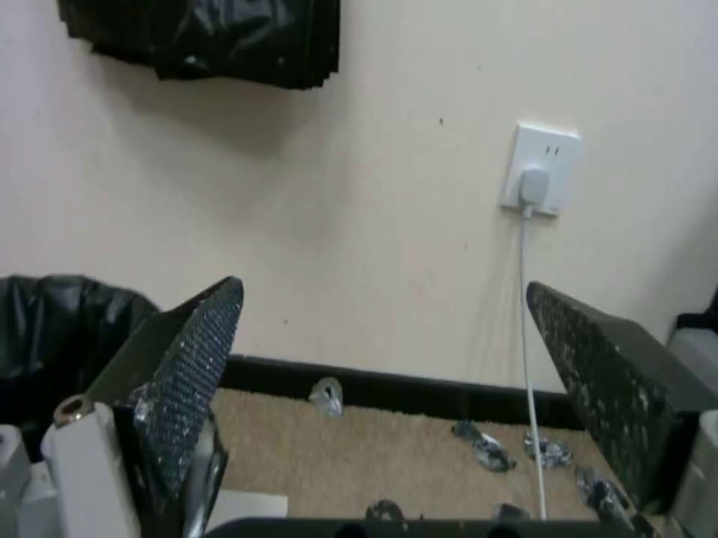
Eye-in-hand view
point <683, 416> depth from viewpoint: 0.069 meters
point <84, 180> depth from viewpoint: 0.518 meters
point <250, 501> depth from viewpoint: 0.468 meters
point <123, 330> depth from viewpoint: 0.304 meters
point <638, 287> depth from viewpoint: 0.537 meters
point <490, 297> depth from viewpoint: 0.552 meters
